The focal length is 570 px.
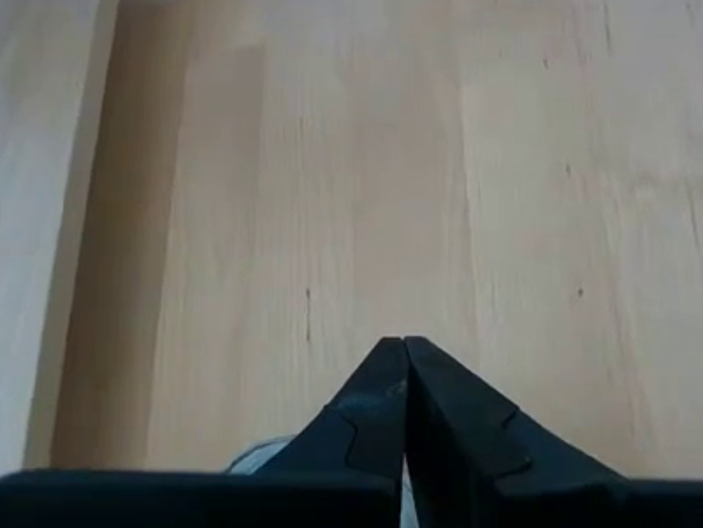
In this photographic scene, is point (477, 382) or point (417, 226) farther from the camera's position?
point (417, 226)

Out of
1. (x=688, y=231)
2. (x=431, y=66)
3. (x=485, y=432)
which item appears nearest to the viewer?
(x=485, y=432)

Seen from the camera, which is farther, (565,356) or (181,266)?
(181,266)

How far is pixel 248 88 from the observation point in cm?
27.8

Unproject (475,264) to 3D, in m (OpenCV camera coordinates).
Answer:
(0.046, 0.000, 0.212)

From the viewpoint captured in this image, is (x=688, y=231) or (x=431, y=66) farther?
(x=431, y=66)

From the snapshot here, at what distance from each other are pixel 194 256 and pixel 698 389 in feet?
0.66

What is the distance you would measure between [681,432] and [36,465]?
22.1 cm

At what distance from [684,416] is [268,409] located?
145 millimetres

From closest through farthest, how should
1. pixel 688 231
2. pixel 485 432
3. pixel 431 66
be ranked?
pixel 485 432 → pixel 688 231 → pixel 431 66

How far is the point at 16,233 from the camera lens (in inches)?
9.42

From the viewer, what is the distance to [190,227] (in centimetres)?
26.4

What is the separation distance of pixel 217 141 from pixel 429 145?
105mm

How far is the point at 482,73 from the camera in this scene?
0.769ft

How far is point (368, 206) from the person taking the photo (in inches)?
9.24

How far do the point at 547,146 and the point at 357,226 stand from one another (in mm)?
79

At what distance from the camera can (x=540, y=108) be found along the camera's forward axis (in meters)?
0.22

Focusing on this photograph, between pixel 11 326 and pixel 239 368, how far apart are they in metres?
0.09

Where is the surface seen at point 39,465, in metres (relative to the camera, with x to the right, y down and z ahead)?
(-0.115, 0.074, 0.207)

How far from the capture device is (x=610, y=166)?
205mm

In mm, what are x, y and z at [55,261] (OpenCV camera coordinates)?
(-119, -1, 227)

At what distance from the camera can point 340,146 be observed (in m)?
0.25

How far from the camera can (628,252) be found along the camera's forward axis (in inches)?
7.63
